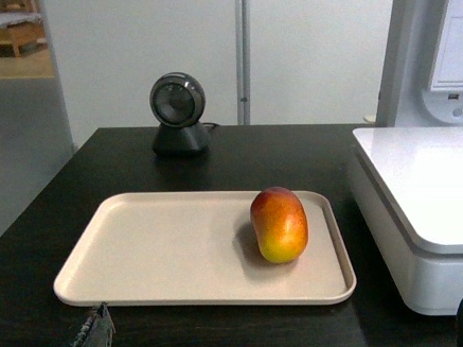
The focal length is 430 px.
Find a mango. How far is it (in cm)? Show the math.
Location: (280, 225)
Edge pixels: (254, 231), (307, 218)
Apparent size = sqrt((307 - 254)**2 + (231 - 218)**2) = 55 px
Actual size ~ 5.8 cm
Depth = focal length * actual size / apparent size = 430 * 5.8 / 55 = 45.3 cm
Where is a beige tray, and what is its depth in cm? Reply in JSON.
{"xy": [171, 259], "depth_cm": 47.8}
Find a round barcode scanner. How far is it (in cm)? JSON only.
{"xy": [179, 114], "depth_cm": 71.7}
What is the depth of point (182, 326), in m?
0.40
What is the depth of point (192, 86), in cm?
70.0
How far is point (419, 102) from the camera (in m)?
0.63
